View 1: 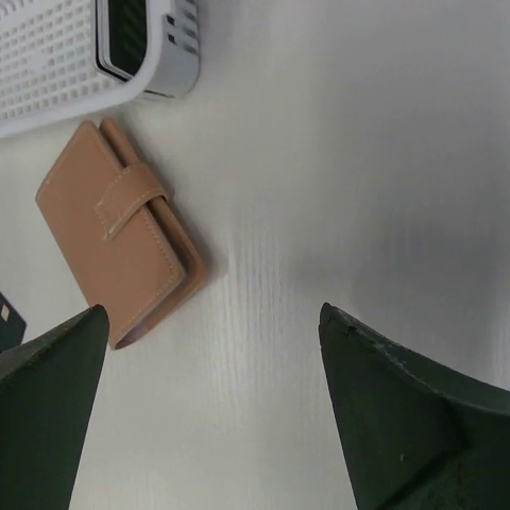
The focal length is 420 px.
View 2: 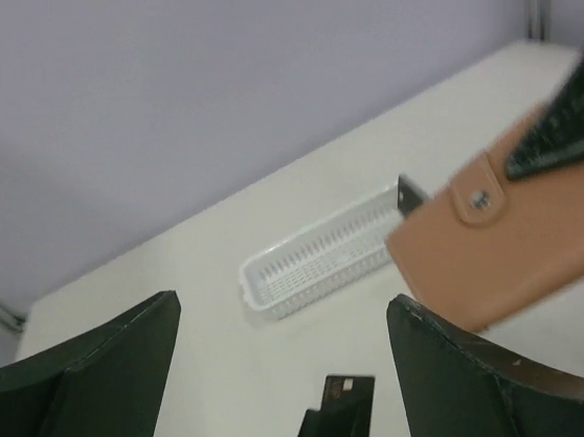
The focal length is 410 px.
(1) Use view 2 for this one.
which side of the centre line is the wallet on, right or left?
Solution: Right
